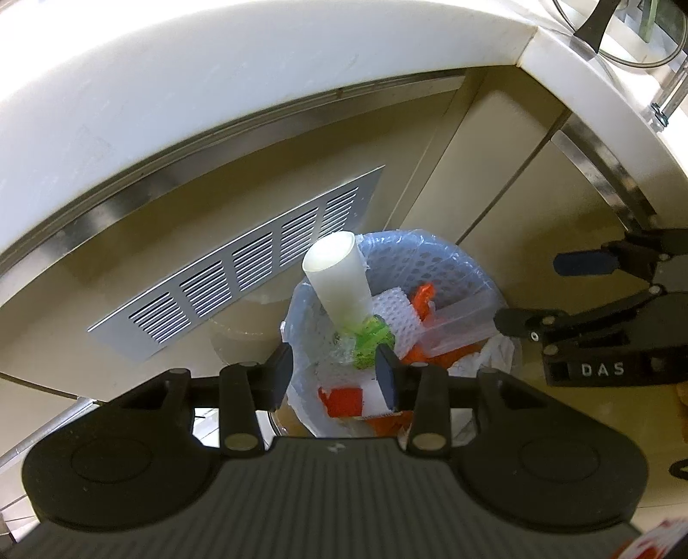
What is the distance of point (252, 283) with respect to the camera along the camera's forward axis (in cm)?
26.6

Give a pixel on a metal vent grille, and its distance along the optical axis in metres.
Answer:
(241,266), 0.232 metres

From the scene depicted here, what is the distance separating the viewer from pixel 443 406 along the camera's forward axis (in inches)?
3.04

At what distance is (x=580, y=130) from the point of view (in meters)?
0.168

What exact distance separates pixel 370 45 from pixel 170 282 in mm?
172

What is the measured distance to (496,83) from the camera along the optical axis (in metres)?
0.211

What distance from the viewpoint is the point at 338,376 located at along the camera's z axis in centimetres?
29.3

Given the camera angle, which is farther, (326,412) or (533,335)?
(326,412)

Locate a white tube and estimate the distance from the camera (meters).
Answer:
(339, 279), 0.268 meters

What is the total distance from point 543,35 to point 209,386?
27.4 centimetres

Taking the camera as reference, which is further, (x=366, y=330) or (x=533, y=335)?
(x=366, y=330)

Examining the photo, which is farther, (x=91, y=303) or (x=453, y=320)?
(x=453, y=320)

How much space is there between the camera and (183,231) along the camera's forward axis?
15.9cm

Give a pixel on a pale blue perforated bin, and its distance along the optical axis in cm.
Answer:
(430, 262), 35.5 cm

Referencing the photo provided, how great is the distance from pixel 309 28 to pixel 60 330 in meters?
0.197

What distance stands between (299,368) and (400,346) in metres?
0.100

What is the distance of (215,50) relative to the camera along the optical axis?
61 millimetres

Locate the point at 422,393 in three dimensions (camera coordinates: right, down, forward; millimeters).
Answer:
(25, 34, 86)

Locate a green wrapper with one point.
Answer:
[370,339]

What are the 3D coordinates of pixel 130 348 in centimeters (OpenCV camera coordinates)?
(-15.8, 5.8, 20.8)

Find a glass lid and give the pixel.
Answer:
(602,26)

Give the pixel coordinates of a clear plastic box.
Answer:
(459,322)

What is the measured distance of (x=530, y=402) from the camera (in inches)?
2.94
